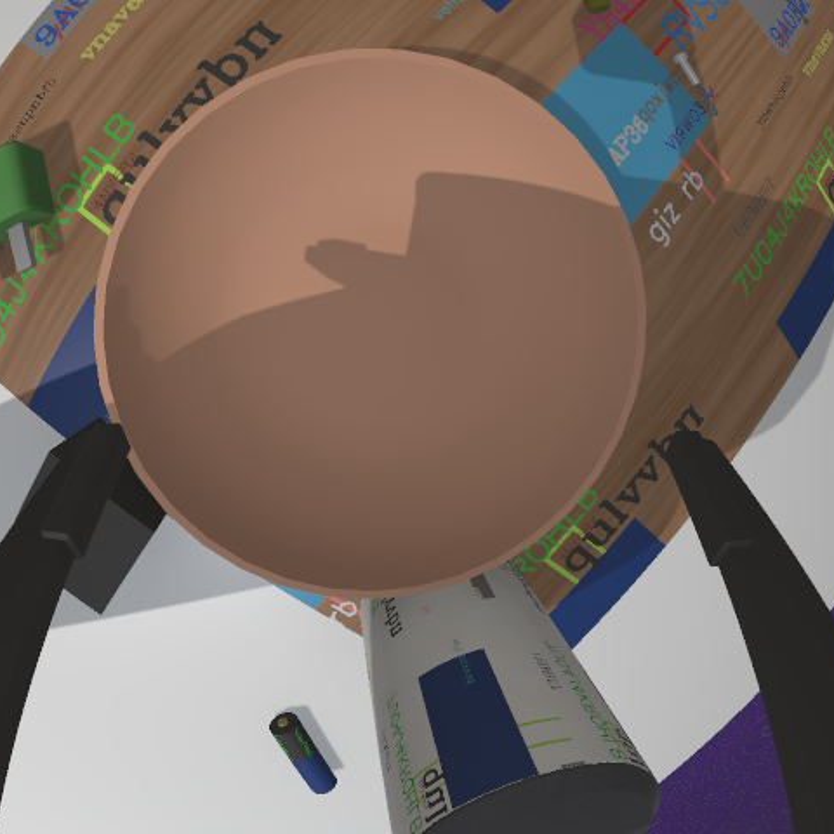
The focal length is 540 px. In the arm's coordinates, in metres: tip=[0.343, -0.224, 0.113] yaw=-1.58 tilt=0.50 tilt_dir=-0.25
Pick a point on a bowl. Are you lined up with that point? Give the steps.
Bowl: pixel (370, 324)
Going straight down, the gripper lands at: (363, 363)
Gap right in the image ~ 0.002 m
Gap up in the image ~ 0.013 m
Image right, in the arm's axes = (cos(yaw), sin(yaw)) = (cos(-1.58), sin(-1.58)) = (-0.009, -1.000)
Image up, in the arm's axes = (-sin(yaw), cos(yaw)) = (1.000, -0.009)
Move = gap right * image right + gap up * image up = 0.002 * (-0.009, -1.000) + 0.013 * (1.000, -0.009) = (0.013, -0.002) m
Target = tip + move = (0.343, -0.224) + (0.013, -0.002) = (0.356, -0.226) m
Length of the move = sqrt(0.013**2 + (-0.002)**2) = 0.013 m
Lined up (within 0.02 m)? 0.013 < 0.02, so yes
